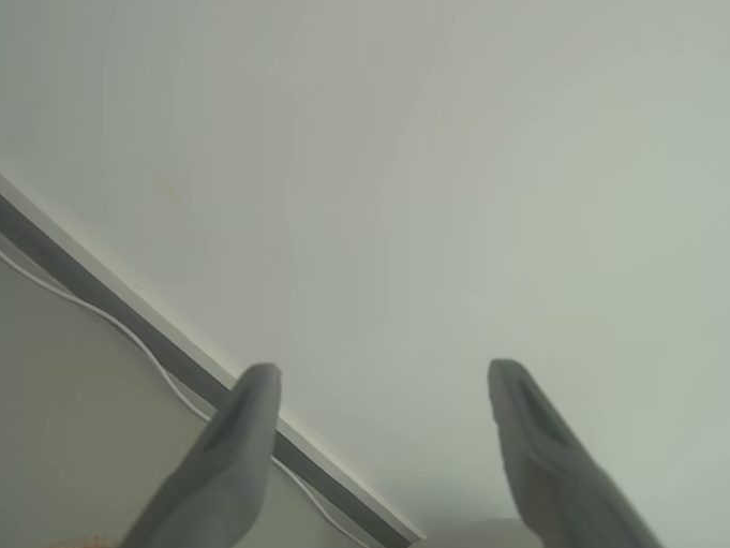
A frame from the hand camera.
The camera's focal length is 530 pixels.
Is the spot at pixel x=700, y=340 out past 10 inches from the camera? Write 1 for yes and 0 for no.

1

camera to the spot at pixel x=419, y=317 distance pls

~25.2 inches.

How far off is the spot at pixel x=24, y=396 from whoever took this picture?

~21.6 inches.

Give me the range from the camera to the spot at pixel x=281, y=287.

~25.3 inches.

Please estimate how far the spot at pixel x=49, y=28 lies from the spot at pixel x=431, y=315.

~19.4 inches.

